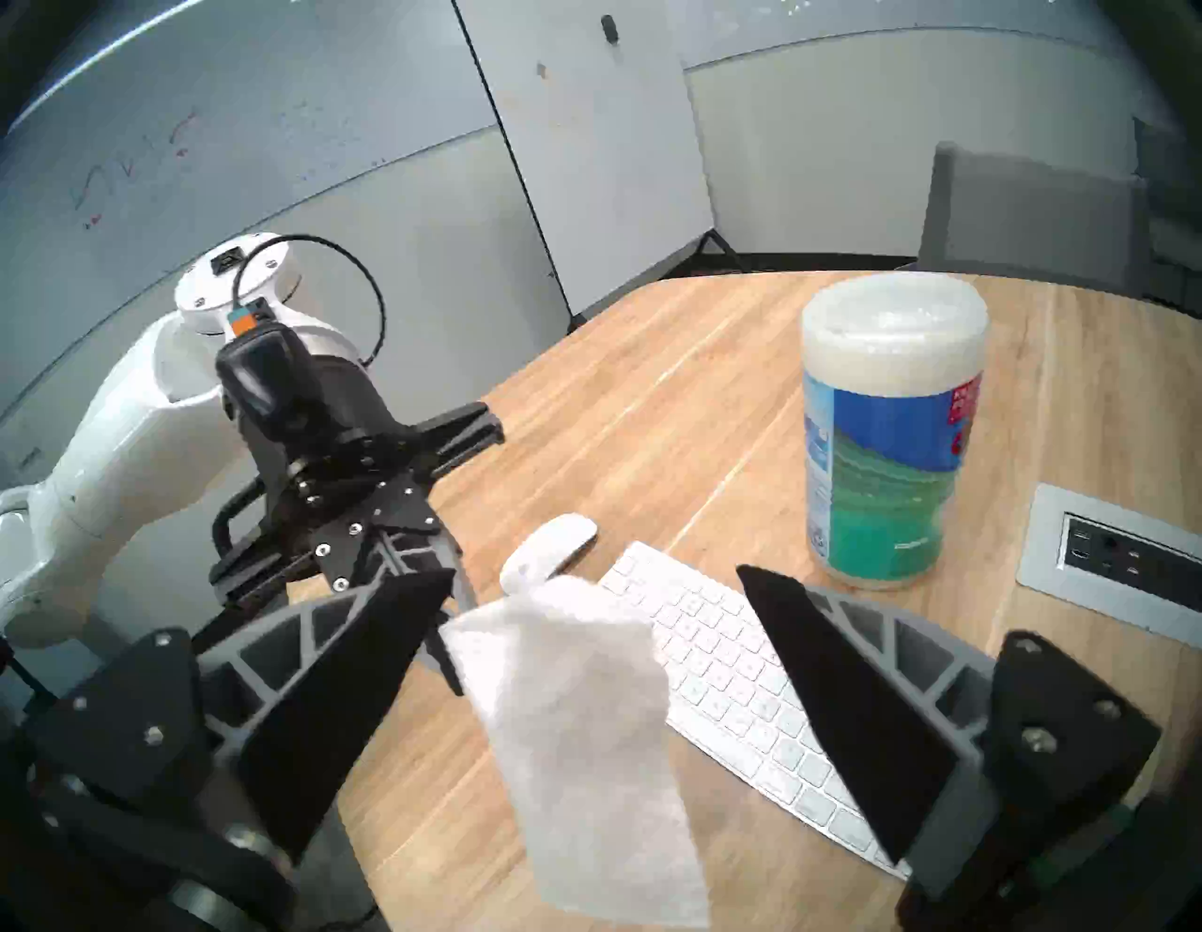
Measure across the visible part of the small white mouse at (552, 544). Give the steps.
Actual size ≈ 11.2 cm
Edge pixels: (503, 590), (583, 516)
Apparent size = √((583 - 503)² + (590 - 516)²) = 109 px
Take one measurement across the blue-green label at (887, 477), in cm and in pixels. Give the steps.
Actual size ≈ 9.2 cm
Edge pixels: (807, 476), (954, 478)
Apparent size = √((954 - 807)² + (478 - 476)²) = 147 px
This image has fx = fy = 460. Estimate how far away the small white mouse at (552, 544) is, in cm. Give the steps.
Distance = focal length × actual size / apparent size = 460 × 11.2 / 109 = 47.3 cm
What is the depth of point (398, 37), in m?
1.409
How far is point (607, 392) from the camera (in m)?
0.698
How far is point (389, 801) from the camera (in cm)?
31.5
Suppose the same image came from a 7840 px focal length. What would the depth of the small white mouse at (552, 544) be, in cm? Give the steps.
Distance = focal length × actual size / apparent size = 7840 × 11.2 / 109 = 805.6 cm
